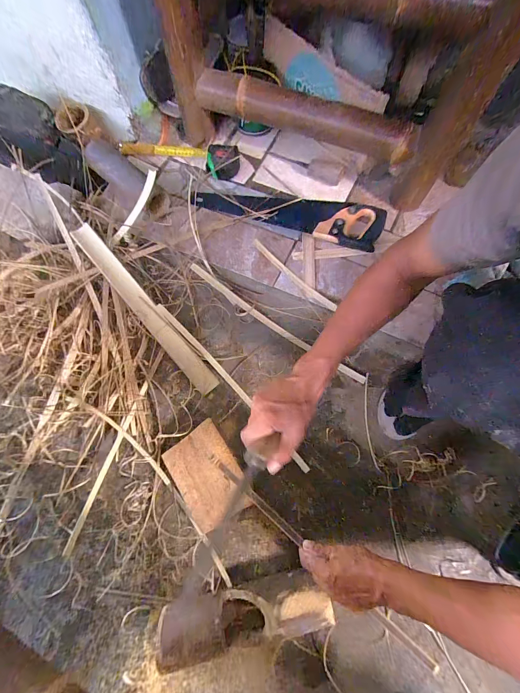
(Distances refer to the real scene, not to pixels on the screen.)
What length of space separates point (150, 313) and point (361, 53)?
785mm

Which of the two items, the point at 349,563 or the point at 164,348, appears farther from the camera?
the point at 164,348

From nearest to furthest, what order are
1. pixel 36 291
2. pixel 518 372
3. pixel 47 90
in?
1. pixel 518 372
2. pixel 36 291
3. pixel 47 90

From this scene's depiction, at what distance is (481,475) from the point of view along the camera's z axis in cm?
53.2

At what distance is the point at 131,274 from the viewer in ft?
2.07

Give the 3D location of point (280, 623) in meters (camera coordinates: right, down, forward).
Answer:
(0.032, 0.435, 0.451)

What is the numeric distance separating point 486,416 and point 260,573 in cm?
50.2

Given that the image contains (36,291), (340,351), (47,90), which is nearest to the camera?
(340,351)

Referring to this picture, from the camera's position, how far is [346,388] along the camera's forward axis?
0.60 metres

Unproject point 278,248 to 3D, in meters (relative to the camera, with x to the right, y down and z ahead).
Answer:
(0.043, -0.226, 0.664)

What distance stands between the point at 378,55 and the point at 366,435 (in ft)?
2.87

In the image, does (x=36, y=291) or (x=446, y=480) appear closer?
(x=446, y=480)

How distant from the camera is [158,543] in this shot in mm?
526

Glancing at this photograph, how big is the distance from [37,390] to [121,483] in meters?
0.27

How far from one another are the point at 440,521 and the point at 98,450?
2.196 feet

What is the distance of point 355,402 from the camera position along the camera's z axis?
598 millimetres

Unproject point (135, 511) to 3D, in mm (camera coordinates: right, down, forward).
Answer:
(-232, 306, 534)

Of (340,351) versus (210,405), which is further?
(210,405)

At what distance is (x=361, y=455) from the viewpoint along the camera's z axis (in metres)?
0.57

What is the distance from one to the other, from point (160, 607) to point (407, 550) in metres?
0.45

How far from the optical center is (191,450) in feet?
1.76

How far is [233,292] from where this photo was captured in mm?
657

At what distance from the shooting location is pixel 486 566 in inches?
20.61
